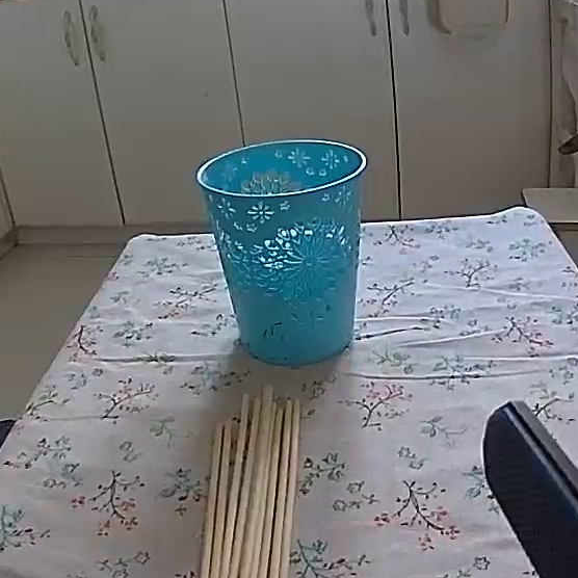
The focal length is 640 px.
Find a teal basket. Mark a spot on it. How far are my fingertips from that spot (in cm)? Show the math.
Where the fingertips would meet: at (225, 412), depth ≈ 12.9 cm
Teal basket: at (282, 203), depth ≈ 45.3 cm
Ahead = object depth − fingertip depth = 45.3 − 12.9 = 32.4 cm
Right of the fingertips ≈ 4.3 cm
Down from the fingertips ≈ -6.0 cm
Straight-line distance = √(ahead² + right² + down²) = √(32.4² + 4.3² + (-6.0)²) = 33.2 cm
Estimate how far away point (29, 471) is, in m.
0.434
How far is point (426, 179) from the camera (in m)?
1.465
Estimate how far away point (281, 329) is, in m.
0.508
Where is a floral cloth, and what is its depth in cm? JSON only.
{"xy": [74, 541], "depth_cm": 37.0}
